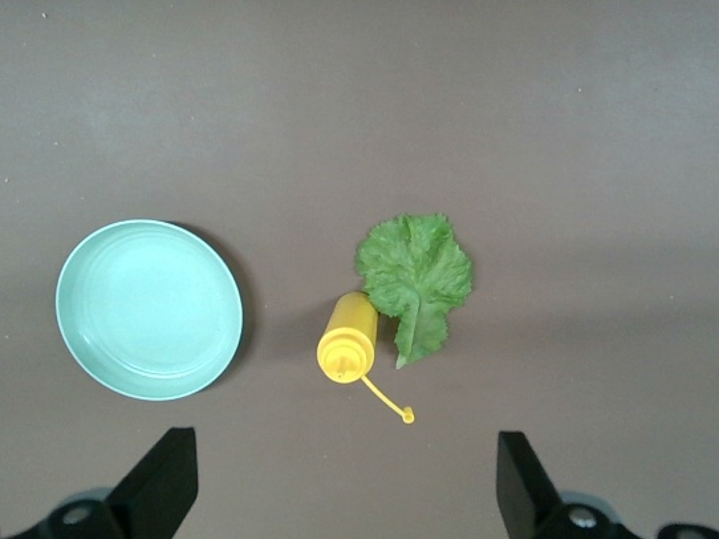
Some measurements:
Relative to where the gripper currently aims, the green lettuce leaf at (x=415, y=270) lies 5 centimetres right and 0 centimetres up.
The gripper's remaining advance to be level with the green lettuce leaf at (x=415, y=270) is 38 centimetres.
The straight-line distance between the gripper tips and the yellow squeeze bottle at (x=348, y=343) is 25 centimetres.
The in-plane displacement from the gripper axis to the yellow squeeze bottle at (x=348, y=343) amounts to 2 centimetres left and 4 centimetres down.
